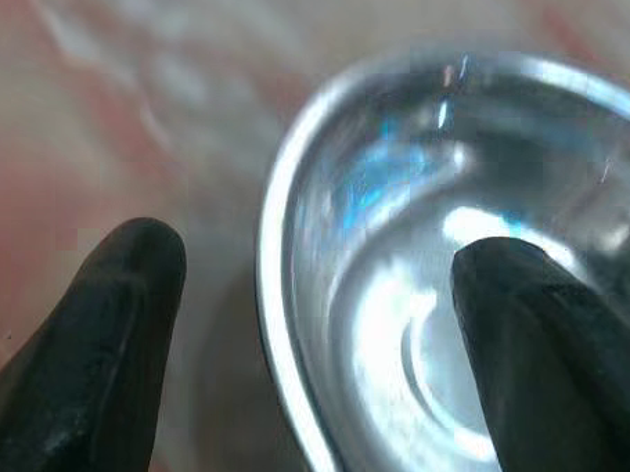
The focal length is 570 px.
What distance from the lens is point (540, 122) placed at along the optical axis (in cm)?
16.2

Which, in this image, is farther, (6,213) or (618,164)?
(618,164)

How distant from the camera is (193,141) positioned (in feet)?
0.556

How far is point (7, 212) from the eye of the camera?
0.140 m

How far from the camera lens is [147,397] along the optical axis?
0.235ft

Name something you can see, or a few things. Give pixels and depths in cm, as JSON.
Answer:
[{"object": "bowl", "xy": [388, 313], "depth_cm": 15.5}]

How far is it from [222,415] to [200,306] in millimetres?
28

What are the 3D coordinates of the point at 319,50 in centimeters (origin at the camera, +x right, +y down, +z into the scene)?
(0.1, -7.0, 20.9)

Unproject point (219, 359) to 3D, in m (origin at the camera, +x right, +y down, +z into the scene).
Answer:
(-0.024, 0.030, 0.137)

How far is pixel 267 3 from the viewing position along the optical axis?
8.40 inches

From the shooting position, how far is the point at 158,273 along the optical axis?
0.081m

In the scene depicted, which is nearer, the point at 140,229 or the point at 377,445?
the point at 140,229

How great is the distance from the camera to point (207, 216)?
0.517ft

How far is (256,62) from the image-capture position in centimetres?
19.5

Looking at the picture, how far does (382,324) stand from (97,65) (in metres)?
0.119

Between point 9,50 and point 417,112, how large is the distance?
12.5cm

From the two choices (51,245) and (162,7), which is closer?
(51,245)

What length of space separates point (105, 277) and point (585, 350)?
0.200 feet
